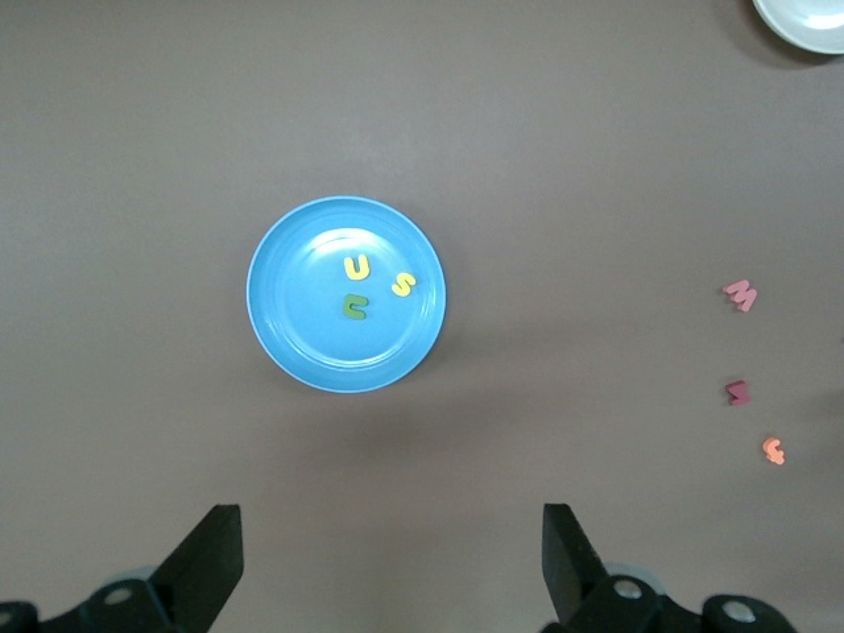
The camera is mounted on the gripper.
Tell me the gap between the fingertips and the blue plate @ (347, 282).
About 38.1 centimeters from the blue plate.
